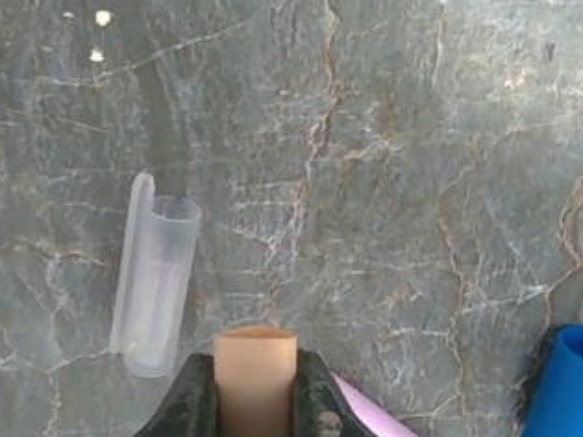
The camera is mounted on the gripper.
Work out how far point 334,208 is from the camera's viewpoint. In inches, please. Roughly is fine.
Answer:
~6 in.
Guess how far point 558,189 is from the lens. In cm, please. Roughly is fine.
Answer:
~16 cm.
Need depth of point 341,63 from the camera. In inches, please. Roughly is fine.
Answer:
~6 in.
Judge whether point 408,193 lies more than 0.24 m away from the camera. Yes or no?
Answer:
No.
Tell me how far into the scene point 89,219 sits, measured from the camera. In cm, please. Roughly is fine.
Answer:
~17 cm.
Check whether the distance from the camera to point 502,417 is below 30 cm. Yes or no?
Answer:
Yes.
